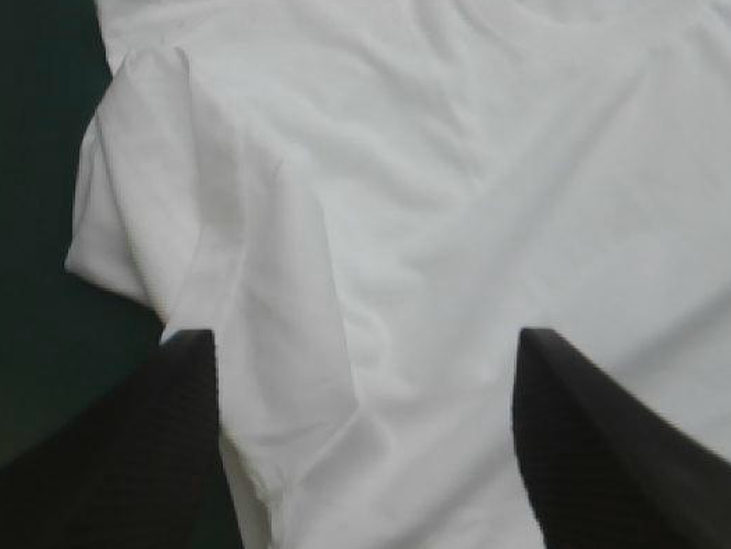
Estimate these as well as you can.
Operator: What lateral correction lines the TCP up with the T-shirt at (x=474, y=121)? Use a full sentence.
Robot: The TCP must translate sideways to align with the T-shirt at (x=474, y=121), by 6 cm to the right.
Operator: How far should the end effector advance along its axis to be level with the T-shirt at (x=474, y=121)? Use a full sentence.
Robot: The axial distance from the jaws to the T-shirt at (x=474, y=121) is 24 cm.
